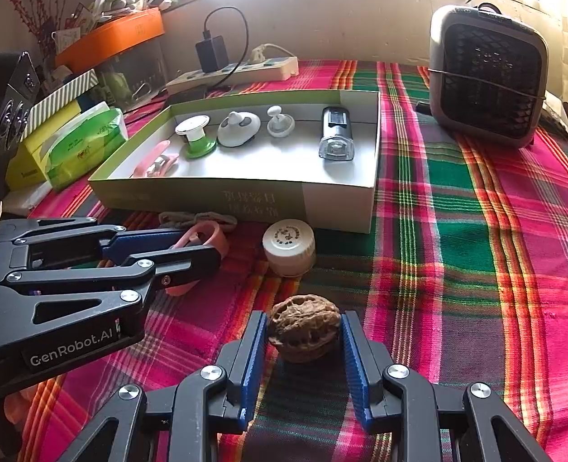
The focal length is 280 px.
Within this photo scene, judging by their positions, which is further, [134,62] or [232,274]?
[134,62]

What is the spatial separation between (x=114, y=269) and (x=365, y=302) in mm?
117

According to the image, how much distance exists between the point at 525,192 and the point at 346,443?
0.732 ft

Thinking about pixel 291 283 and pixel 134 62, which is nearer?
pixel 291 283

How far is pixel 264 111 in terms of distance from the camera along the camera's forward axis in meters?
0.272

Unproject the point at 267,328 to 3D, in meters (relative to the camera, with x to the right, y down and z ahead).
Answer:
(-0.007, 0.041, 0.112)

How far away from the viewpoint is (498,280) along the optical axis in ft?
0.396

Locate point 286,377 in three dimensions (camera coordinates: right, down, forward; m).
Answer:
(0.001, 0.065, 0.112)

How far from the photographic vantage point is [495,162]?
0.628 feet

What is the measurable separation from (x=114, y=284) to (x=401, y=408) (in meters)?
0.108

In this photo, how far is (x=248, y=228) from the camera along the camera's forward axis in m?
0.179

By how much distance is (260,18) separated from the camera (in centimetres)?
46.7

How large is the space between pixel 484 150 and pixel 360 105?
0.127 m

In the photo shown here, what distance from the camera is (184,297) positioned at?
0.494ft

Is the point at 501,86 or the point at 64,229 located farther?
the point at 501,86

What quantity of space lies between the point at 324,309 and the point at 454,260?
8.4cm

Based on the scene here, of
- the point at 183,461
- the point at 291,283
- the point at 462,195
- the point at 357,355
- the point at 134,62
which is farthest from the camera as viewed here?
the point at 134,62

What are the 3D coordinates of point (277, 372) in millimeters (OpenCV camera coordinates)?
(-4, 63, 114)

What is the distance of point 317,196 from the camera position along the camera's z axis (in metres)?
0.149

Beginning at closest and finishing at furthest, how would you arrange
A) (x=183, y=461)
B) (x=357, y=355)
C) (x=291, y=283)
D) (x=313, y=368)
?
(x=183, y=461), (x=357, y=355), (x=313, y=368), (x=291, y=283)

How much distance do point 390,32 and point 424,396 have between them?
0.585 m

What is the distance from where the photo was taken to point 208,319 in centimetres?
13.8

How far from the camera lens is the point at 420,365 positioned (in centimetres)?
10.3
